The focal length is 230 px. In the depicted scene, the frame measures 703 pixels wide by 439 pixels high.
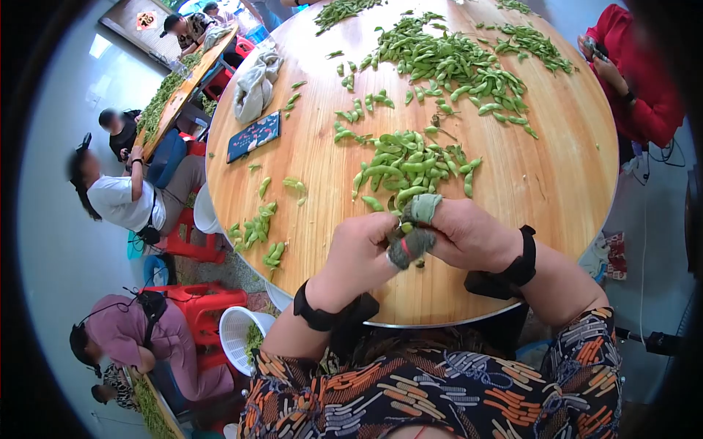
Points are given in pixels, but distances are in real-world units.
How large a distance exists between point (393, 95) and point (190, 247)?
1540mm

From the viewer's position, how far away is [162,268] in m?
1.44

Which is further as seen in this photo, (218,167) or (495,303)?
(218,167)

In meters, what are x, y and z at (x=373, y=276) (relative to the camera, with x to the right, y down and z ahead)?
(0.014, 0.054, 0.219)

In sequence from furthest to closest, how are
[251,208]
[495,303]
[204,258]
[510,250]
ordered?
[204,258]
[251,208]
[495,303]
[510,250]

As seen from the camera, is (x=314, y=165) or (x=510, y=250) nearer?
(x=510, y=250)

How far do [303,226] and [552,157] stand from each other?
1.483 feet

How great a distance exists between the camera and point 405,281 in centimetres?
30.9

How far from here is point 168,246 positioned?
1.07 metres

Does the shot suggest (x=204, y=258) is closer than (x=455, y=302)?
No

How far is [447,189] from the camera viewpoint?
1.034 ft

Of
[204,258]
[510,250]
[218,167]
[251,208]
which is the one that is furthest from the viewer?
[204,258]

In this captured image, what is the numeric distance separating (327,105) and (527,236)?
421mm

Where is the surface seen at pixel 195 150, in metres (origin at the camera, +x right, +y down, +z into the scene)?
(-1.093, -0.476, 1.135)

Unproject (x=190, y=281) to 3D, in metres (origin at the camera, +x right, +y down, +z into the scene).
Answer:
(-1.453, 0.506, 1.464)

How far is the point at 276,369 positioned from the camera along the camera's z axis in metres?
0.24

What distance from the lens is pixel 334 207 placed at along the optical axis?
1.195 feet

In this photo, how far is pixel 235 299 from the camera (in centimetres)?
118.9

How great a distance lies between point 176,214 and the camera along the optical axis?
1.02 meters

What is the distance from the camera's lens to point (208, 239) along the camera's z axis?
4.224ft

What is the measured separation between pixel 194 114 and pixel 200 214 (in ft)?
4.51

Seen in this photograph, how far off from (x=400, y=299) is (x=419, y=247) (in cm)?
13.6

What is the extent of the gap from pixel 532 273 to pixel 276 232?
0.40m
